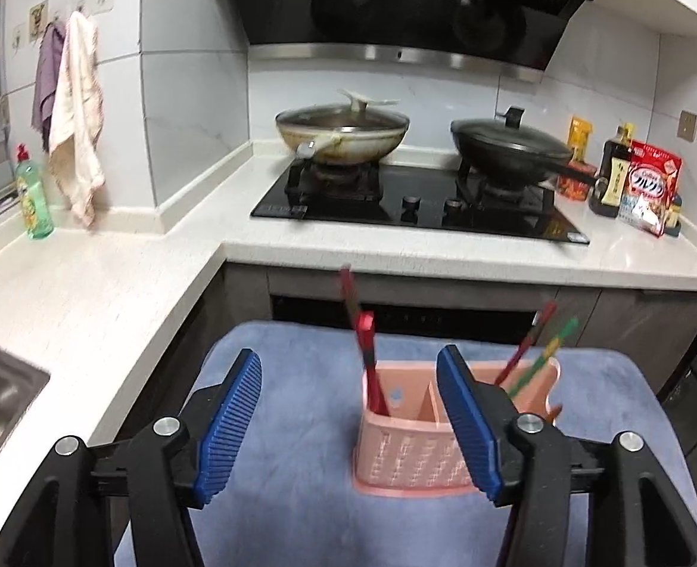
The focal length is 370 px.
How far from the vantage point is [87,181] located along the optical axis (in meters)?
0.548

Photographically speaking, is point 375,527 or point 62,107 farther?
point 62,107

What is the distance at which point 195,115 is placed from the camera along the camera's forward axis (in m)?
0.723

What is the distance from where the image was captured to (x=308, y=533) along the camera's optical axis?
298 mm

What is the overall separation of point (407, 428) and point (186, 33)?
817 millimetres

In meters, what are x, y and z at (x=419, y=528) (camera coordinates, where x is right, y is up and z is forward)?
(0.071, -0.249, 0.306)

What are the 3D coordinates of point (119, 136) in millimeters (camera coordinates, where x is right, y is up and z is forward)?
(-435, 269, 554)

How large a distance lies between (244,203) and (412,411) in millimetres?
631

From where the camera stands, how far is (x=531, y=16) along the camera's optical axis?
684mm

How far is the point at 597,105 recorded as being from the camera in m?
0.926

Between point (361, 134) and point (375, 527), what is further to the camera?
point (361, 134)

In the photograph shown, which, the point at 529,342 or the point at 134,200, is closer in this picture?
the point at 529,342

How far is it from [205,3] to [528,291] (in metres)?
0.964

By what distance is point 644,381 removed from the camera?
1.471ft

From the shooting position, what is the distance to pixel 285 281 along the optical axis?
0.701 m

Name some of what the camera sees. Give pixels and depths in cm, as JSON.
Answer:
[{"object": "pink holder", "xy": [408, 445], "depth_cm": 27.9}]

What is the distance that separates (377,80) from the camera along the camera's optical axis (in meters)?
0.983

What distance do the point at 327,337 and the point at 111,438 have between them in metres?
0.334
